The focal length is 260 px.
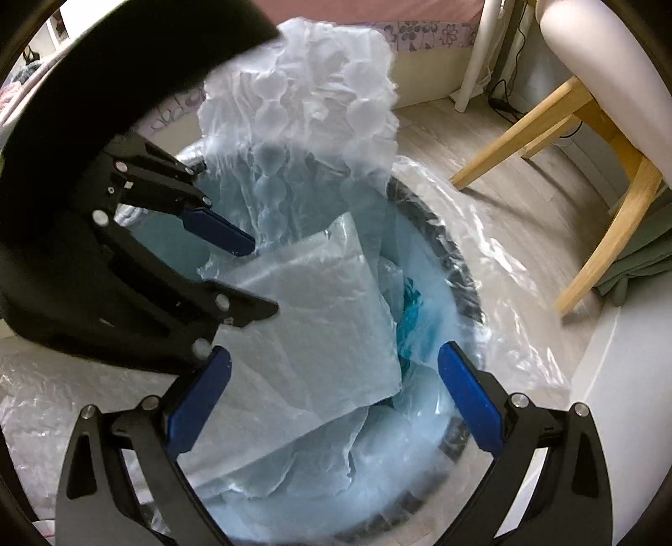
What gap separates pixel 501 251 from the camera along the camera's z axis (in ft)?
0.33

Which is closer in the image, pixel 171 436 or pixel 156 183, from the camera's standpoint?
pixel 171 436

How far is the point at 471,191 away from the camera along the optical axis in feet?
1.76

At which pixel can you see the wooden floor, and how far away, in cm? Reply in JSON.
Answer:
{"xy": [441, 139], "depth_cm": 60.7}

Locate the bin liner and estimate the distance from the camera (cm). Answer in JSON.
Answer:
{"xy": [496, 269], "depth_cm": 10.4}

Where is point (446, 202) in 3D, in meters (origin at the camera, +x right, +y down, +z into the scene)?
(0.059, -0.039, 0.122)

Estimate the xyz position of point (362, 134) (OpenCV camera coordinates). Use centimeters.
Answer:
(1.5, -7.9, 12.6)

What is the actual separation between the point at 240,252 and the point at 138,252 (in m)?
0.09

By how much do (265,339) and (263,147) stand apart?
114 millimetres

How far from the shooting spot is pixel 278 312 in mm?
142

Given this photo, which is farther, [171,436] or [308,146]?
[308,146]

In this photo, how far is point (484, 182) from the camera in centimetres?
55.1

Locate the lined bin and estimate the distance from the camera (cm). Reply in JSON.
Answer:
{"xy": [454, 277], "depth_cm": 12.3}

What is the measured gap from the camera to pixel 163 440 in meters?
0.05

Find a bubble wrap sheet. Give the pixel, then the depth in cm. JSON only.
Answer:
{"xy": [319, 105], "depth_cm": 11.8}

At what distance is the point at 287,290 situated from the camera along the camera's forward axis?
5.72 inches

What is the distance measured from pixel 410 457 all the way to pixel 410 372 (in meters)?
0.07

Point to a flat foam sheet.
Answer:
[311, 319]

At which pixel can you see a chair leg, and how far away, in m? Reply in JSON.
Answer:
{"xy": [517, 130], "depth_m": 0.334}

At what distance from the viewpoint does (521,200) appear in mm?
535

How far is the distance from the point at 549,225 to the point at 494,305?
0.67 m

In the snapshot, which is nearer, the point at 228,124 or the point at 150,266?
the point at 150,266

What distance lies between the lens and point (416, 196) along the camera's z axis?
5.12 inches
